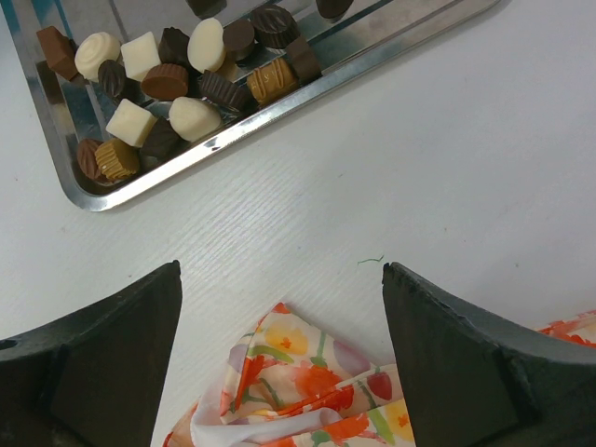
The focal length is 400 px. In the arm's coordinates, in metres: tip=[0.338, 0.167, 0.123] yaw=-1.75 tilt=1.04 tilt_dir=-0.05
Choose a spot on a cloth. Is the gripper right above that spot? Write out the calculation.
Cloth: pixel (302, 395)
Going straight down, the gripper lands at: (320, 274)
Gap right in the image ≈ -0.010 m
Gap up in the image ≈ -0.073 m
Image right, in the arm's axes = (cos(yaw), sin(yaw)) = (cos(-1.75), sin(-1.75)) = (-0.178, -0.984)
Image up, in the arm's axes = (-sin(yaw), cos(yaw)) = (0.984, -0.178)
Move = gap right × image right + gap up × image up = -0.010 × (-0.178, -0.984) + (-0.073) × (0.984, -0.178) = (-0.070, 0.023) m
New position = tip + move = (0.338, 0.167) + (-0.070, 0.023) = (0.268, 0.190) m
Length of the move = √((-0.070)² + 0.023²) = 0.074 m
Lined up (within 0.02 m)? 0.074 ≥ 0.02, so no
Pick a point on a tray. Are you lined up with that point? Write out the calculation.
Tray: pixel (384, 27)
Going straight down, the gripper lands at: (320, 274)
Gap right in the image ≈ 0.047 m
Gap up in the image ≈ 0.164 m
Image right, in the arm's axes = (cos(yaw), sin(yaw)) = (cos(-1.75), sin(-1.75)) = (-0.178, -0.984)
Image up, in the arm's axes = (-sin(yaw), cos(yaw)) = (0.984, -0.178)
Move = gap right × image right + gap up × image up = 0.047 × (-0.178, -0.984) + 0.164 × (0.984, -0.178) = (0.153, -0.075) m
New position = tip + move = (0.338, 0.167) + (0.153, -0.075) = (0.491, 0.092) m
Length of the move = √(0.153² + (-0.075)²) = 0.170 m
Lined up (within 0.02 m)? 0.170 ≥ 0.02, so no
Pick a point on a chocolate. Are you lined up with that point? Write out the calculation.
Chocolate: pixel (55, 44)
Going straight down, the gripper lands at: (320, 274)
Gap right in the image ≈ -0.200 m
Gap up in the image ≈ 0.176 m
Image right, in the arm's axes = (cos(yaw), sin(yaw)) = (cos(-1.75), sin(-1.75)) = (-0.178, -0.984)
Image up, in the arm's axes = (-sin(yaw), cos(yaw)) = (0.984, -0.178)
Move = gap right × image right + gap up × image up = -0.200 × (-0.178, -0.984) + 0.176 × (0.984, -0.178) = (0.209, 0.165) m
New position = tip + move = (0.338, 0.167) + (0.209, 0.165) = (0.547, 0.332) m
Length of the move = √(0.209² + 0.165²) = 0.266 m
Lined up (within 0.02 m)? 0.266 ≥ 0.02, so no
